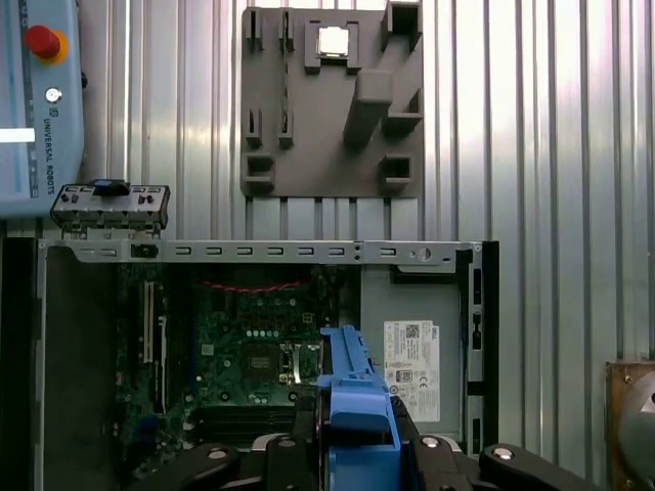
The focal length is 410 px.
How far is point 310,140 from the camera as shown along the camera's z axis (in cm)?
45.7

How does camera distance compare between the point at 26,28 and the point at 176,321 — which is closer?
the point at 176,321

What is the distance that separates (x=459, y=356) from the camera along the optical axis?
1.015 ft

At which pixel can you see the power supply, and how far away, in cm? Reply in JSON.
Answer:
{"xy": [409, 353], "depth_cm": 30.9}

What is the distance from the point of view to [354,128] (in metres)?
0.405

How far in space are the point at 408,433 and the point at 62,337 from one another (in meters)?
0.310

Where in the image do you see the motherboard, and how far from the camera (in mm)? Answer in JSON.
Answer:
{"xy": [257, 349], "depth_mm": 444}

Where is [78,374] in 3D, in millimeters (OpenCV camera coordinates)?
(-221, 110, 354)

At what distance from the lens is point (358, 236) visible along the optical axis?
0.465 metres

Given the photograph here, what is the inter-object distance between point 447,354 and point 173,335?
0.251m

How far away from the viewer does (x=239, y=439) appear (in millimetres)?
438

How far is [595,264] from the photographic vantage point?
1.558 ft

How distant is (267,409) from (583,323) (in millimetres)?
380

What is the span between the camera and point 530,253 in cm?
47.3

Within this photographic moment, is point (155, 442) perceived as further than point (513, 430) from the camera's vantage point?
No

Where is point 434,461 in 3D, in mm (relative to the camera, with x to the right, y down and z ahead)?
(27, 53, 101)

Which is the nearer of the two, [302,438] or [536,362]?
[302,438]

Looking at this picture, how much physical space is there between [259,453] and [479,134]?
0.455 meters

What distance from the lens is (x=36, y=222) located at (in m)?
0.454

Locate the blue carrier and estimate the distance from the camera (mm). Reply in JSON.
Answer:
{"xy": [353, 410], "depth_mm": 122}
